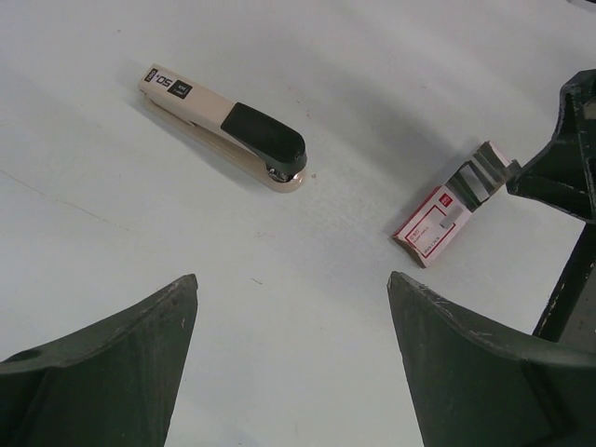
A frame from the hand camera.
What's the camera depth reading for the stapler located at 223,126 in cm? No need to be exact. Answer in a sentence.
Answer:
The camera is separated from the stapler located at 223,126 by 28 cm.
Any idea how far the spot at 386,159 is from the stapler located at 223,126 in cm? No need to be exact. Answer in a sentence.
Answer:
The Euclidean distance from the spot at 386,159 to the stapler located at 223,126 measures 15 cm.
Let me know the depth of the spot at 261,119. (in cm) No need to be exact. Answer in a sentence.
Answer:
The scene depth at the spot at 261,119 is 28 cm.
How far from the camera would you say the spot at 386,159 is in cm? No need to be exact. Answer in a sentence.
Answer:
Judging by eye, the spot at 386,159 is 33 cm from the camera.
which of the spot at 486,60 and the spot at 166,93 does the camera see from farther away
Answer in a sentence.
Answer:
Seen from the camera, of the spot at 486,60 and the spot at 166,93 the further one is the spot at 486,60.
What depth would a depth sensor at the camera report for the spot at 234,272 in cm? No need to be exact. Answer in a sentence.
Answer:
The spot at 234,272 has a depth from the camera of 30 cm.
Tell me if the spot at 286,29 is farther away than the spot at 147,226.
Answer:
Yes
